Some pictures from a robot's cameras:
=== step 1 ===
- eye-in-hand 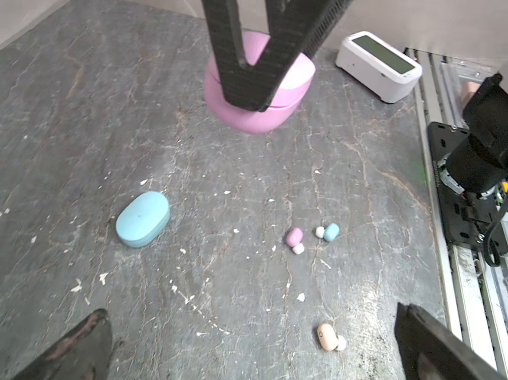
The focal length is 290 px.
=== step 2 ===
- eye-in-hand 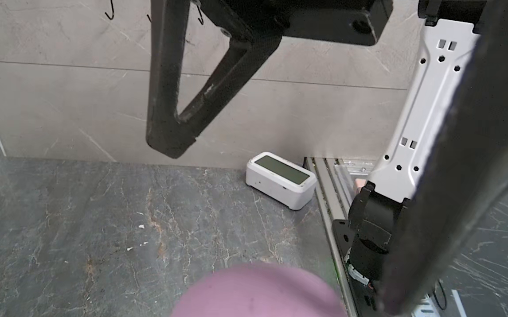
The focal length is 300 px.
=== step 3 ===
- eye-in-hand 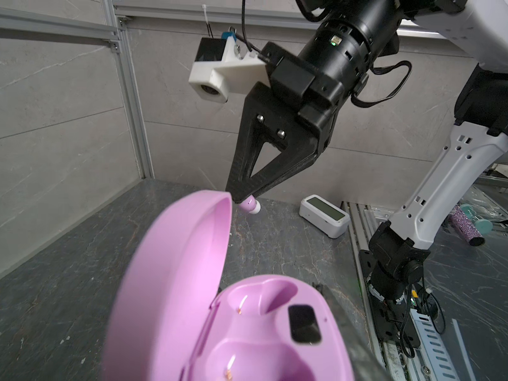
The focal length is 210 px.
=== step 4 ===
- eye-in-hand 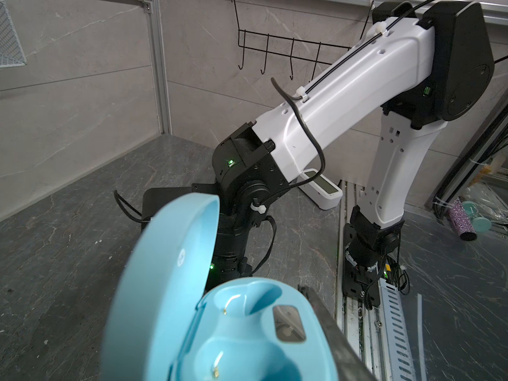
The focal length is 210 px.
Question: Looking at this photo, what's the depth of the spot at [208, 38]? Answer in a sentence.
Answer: The distance from the camera to the spot at [208, 38] comes out to 66.6 centimetres.

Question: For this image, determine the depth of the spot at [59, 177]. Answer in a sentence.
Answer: The spot at [59, 177] lies at roughly 57.5 centimetres from the camera.

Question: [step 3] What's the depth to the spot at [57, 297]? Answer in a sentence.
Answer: By my estimate, the spot at [57, 297] is 43.2 centimetres from the camera.

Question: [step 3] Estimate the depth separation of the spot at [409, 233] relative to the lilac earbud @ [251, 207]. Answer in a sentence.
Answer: Taking the lilac earbud @ [251, 207] as the reference, the spot at [409, 233] is farther away by 15.4 centimetres.

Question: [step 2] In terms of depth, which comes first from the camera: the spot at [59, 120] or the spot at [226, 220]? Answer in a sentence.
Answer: Between the spot at [59, 120] and the spot at [226, 220], the one more in the foreground is the spot at [226, 220].

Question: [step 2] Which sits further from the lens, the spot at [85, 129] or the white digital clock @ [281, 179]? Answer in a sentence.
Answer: As for the white digital clock @ [281, 179] and the spot at [85, 129], the farther away is the spot at [85, 129].

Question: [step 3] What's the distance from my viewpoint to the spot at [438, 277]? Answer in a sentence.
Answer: The spot at [438, 277] lies at roughly 47.2 centimetres from the camera.

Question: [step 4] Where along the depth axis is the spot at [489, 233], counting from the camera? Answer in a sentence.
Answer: By my estimate, the spot at [489, 233] is 62.9 centimetres from the camera.

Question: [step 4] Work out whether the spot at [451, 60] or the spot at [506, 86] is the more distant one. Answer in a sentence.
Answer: Of the pair the spot at [451, 60] and the spot at [506, 86], the one farther out is the spot at [506, 86].

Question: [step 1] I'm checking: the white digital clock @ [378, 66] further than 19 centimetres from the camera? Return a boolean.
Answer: true

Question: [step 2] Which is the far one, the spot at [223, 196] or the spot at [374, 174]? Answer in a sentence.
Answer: Comparing how far the spot at [223, 196] and the spot at [374, 174] are from the camera, the farther is the spot at [223, 196].

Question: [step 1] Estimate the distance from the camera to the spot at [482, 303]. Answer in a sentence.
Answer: The distance from the camera to the spot at [482, 303] comes out to 32.4 centimetres.

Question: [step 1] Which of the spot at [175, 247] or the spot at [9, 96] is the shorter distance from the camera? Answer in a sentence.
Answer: Comparing how far the spot at [175, 247] and the spot at [9, 96] are from the camera, the nearer is the spot at [175, 247].

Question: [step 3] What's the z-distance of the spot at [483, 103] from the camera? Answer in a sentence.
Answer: The range from the camera to the spot at [483, 103] is 26.6 centimetres.

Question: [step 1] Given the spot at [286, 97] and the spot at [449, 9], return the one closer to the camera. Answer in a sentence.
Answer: In the depth comparison of the spot at [286, 97] and the spot at [449, 9], the closer one is the spot at [286, 97].

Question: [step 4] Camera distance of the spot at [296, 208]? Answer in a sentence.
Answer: From where the picture was taken, the spot at [296, 208] is about 61.7 centimetres away.

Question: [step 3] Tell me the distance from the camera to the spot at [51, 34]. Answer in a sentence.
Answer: The estimated depth of the spot at [51, 34] from the camera is 49.3 centimetres.

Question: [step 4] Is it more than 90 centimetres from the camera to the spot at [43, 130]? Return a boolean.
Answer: false

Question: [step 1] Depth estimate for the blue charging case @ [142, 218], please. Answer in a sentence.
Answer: Measured from the camera, the blue charging case @ [142, 218] is 31.3 centimetres away.

